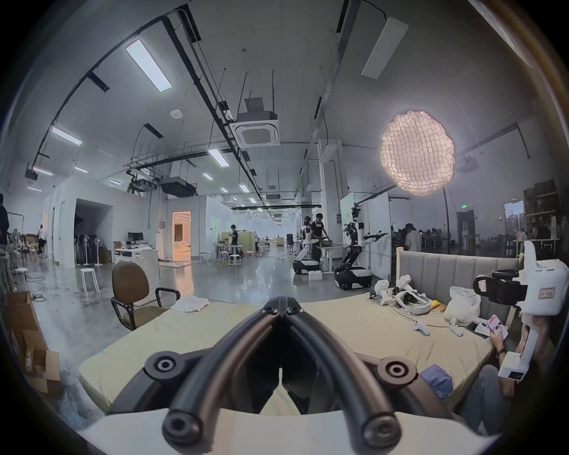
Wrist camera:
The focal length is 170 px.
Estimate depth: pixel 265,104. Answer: about 4.38 m
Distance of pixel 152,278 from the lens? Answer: about 2.03 m
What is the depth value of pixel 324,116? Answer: about 5.01 m
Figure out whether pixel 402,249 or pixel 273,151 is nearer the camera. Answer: pixel 402,249
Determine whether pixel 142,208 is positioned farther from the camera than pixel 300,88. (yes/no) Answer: yes
